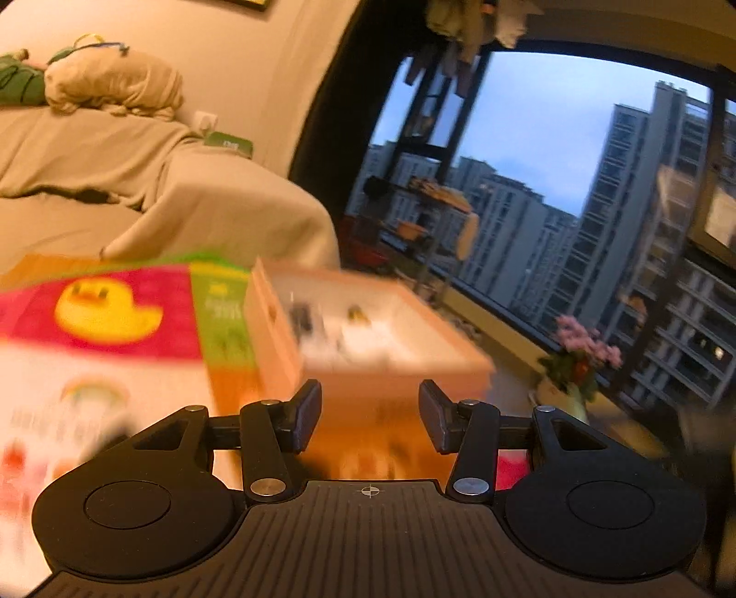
Guess how far the spot at x=400, y=361 is from the lens. Roughly is fine.

The spot at x=400, y=361 sits 40 cm from the camera.

What is the distance between the camera and the spot at x=368, y=69? Roughly is fine.

The spot at x=368, y=69 has a depth from the camera of 83 cm.

Say how much deeper the spot at x=427, y=286 sits than the spot at x=620, y=274. Roughly is fine.

The spot at x=427, y=286 sits deeper in the scene than the spot at x=620, y=274, by 64 cm.

Which is the more distant of the spot at x=213, y=83 and the spot at x=367, y=519?

Comparing the spot at x=213, y=83 with the spot at x=367, y=519, the object at greater depth is the spot at x=213, y=83.

Let me know the depth of the spot at x=589, y=253. Roughly is fine.

Measured from the camera, the spot at x=589, y=253 is 196 cm away.

